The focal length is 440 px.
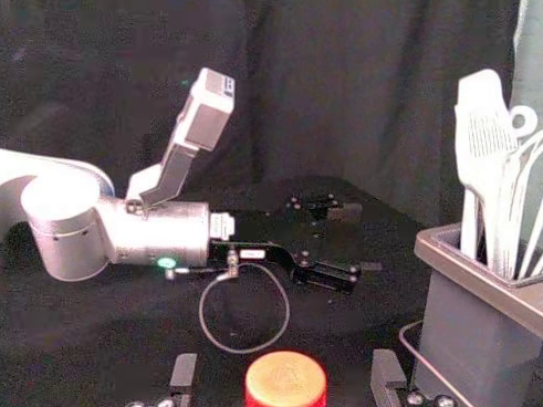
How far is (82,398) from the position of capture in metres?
0.354

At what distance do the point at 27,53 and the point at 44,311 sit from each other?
0.404m

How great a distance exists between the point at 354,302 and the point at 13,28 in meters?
0.610

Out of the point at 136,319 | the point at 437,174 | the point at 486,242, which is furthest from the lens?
the point at 437,174

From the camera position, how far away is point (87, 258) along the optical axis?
35.9 centimetres

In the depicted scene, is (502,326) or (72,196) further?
(72,196)

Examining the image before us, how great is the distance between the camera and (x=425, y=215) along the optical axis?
93.5 cm

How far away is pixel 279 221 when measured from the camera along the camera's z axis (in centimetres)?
39.8

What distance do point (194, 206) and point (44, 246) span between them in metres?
0.124

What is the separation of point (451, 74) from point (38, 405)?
2.678ft

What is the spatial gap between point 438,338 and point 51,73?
64.9 cm

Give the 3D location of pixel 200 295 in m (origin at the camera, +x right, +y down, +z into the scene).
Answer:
(-0.080, 0.105, 0.490)

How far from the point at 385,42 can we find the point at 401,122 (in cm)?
15.6

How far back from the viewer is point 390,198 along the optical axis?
92.5 centimetres

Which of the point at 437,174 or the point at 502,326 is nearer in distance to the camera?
the point at 502,326

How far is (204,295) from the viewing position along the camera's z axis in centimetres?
48.1

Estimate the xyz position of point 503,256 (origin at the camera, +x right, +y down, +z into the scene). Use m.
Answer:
(0.135, 0.031, 0.257)

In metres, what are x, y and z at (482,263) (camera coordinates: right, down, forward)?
(0.128, 0.037, 0.268)

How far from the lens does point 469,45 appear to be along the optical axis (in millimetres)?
795

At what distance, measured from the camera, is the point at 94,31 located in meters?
0.650

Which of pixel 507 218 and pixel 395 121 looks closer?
pixel 507 218

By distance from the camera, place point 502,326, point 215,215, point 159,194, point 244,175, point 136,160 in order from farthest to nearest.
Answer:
point 244,175, point 136,160, point 215,215, point 159,194, point 502,326

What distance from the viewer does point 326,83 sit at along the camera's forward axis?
0.807m
